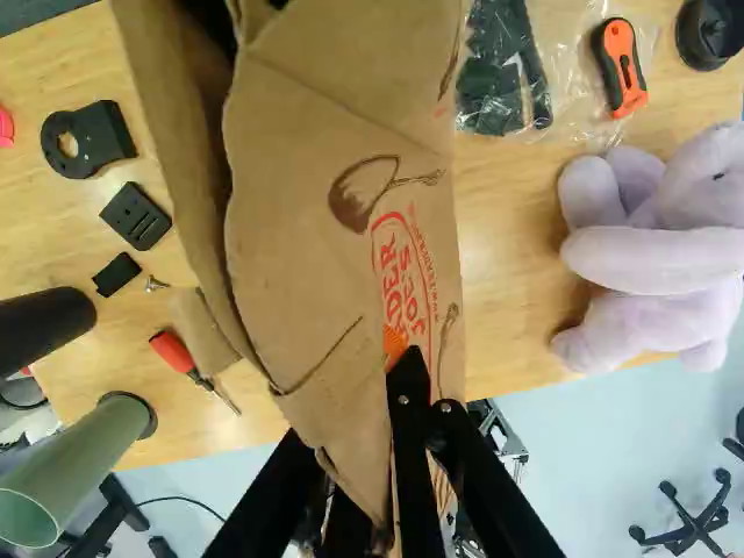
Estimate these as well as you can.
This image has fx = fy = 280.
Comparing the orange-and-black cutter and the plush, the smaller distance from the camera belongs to the plush.
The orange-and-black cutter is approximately 4.5cm in width.
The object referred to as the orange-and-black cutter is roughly 10.2cm long.
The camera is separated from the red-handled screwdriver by 36.6cm.
